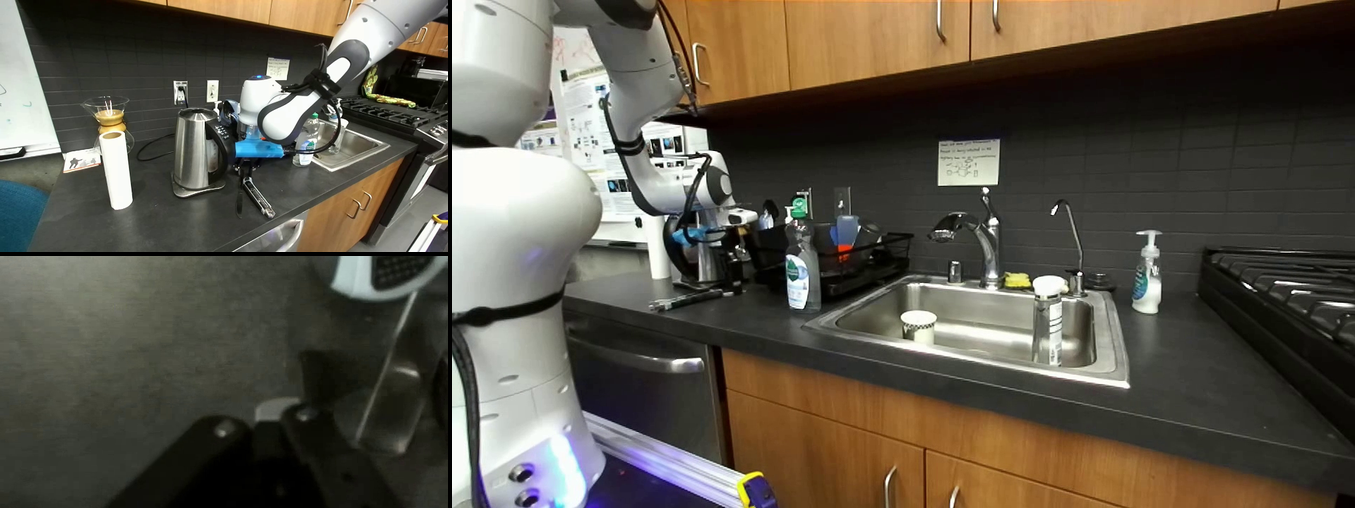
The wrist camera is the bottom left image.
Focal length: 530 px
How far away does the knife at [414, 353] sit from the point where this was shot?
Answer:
16.5cm
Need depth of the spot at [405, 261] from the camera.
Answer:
13.1cm
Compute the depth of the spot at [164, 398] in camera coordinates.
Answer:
18.2cm
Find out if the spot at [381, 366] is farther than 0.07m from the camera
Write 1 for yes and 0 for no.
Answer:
1
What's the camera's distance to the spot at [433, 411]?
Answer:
17.4cm
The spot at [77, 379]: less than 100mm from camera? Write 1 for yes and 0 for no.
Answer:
0
